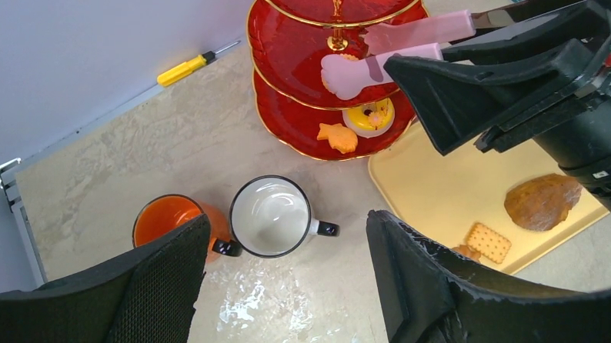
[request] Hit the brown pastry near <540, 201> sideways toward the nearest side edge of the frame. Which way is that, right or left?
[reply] Right
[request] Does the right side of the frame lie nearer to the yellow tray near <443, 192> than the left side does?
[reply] Yes
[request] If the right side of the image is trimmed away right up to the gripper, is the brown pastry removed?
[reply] Yes
